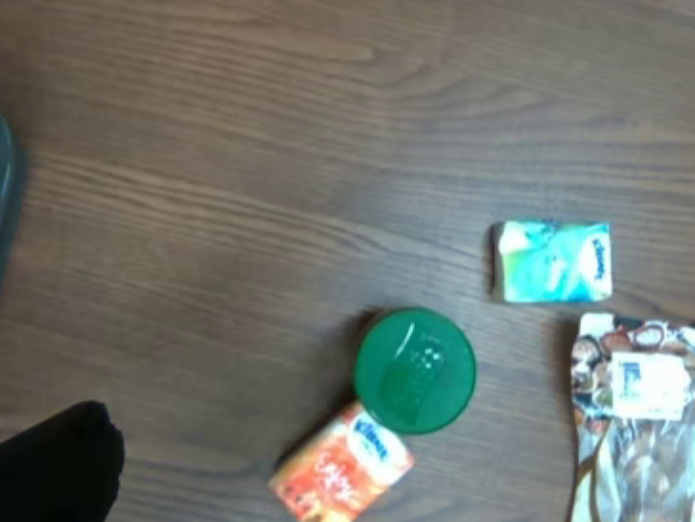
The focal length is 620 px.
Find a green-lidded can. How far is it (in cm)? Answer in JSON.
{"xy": [415, 368], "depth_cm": 32.3}
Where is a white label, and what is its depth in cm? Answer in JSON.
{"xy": [650, 373], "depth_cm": 39.5}
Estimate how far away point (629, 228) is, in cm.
43.6
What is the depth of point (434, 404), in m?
0.322
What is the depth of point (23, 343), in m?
0.382
